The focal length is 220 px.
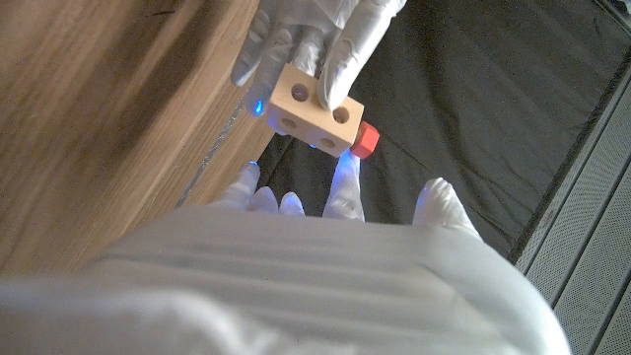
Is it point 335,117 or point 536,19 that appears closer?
point 335,117

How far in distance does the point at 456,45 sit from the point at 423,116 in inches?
9.33

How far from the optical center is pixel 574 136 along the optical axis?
2.335 feet

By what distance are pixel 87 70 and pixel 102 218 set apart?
160mm

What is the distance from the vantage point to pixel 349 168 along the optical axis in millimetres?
167

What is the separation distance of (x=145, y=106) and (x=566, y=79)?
111.9 cm

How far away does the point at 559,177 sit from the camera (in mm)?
708

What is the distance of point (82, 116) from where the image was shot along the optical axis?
17.1 centimetres

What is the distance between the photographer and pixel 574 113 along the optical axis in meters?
0.712

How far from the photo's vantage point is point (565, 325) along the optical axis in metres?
1.189

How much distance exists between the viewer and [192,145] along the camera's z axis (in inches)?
12.60

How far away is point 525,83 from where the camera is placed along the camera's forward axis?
70.4 cm

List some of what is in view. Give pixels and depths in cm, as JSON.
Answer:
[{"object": "screw", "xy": [367, 140], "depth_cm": 17.3}, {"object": "block", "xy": [315, 106], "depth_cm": 15.5}]

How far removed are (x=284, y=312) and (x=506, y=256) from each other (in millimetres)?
899

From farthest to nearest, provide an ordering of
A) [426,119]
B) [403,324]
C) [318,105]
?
[426,119] → [318,105] → [403,324]

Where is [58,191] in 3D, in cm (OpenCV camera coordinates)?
(-22.1, 0.5, 18.6)

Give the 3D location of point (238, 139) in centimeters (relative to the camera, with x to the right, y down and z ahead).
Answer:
(-16.5, -8.5, 44.4)

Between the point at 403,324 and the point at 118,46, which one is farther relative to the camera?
the point at 118,46
